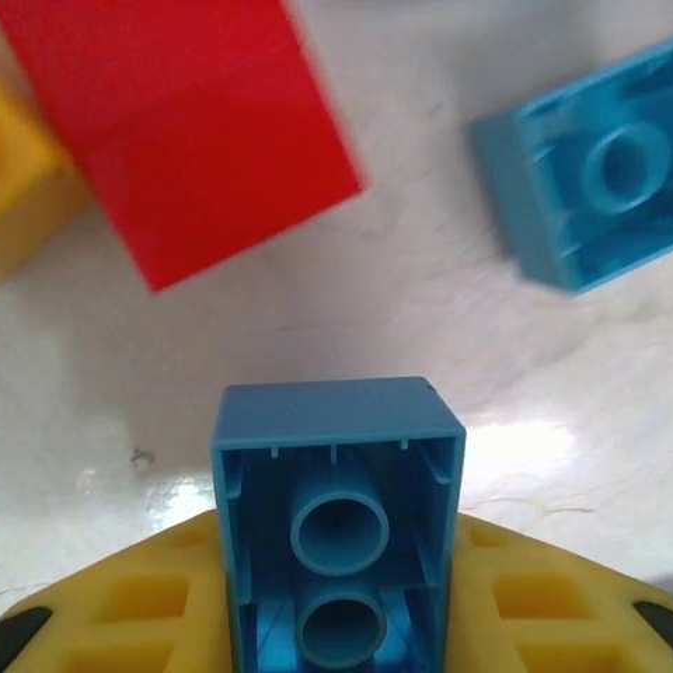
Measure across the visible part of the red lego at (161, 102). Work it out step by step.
Actual size: about 3.1 cm
Endpoints: (69, 148), (298, 36)
Size in pixels = sqrt((298 - 69)^2 + (148 - 36)^2) = 255 px
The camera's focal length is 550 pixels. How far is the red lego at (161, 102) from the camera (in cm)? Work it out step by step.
Depth = focal length * actual size / size in pixels = 550 * 3.1 / 255 = 6.7 cm
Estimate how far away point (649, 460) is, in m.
0.130
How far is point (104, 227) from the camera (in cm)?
9.7
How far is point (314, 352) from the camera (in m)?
0.109
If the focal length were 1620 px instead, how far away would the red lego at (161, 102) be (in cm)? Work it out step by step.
Depth = focal length * actual size / size in pixels = 1620 * 3.1 / 255 = 19.7 cm
